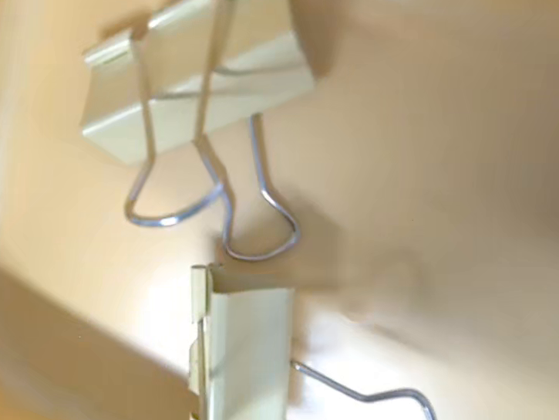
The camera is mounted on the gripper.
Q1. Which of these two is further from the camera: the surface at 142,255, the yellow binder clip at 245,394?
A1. The surface at 142,255.

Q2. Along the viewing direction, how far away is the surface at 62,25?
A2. 4.9 inches.

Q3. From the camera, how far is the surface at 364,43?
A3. 4.8 inches.

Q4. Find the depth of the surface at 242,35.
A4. 4.6 inches.

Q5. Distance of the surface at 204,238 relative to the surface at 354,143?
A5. 1.7 inches.

